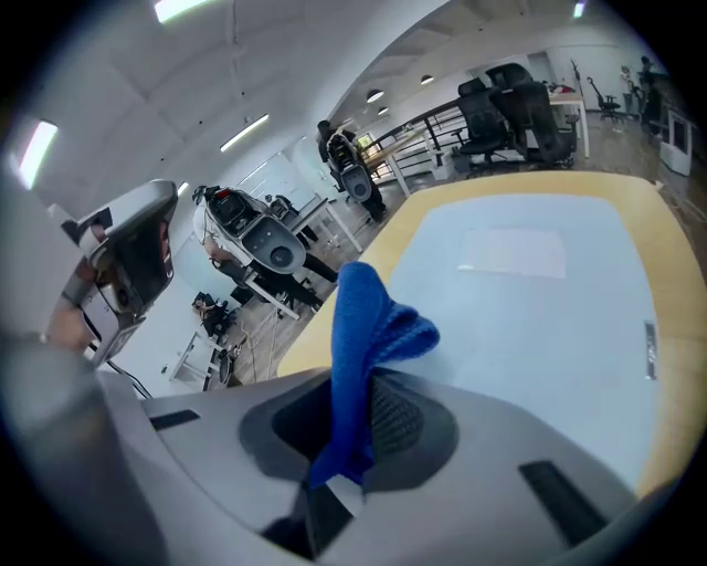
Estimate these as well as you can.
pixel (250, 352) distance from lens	2.06 m
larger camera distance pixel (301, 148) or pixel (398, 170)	pixel (301, 148)
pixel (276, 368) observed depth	1.50 m
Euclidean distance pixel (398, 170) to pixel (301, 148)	3.56 m
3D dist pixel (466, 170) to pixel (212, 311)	5.77 m
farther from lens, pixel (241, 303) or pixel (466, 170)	pixel (241, 303)
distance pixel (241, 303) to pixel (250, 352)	2.57 m
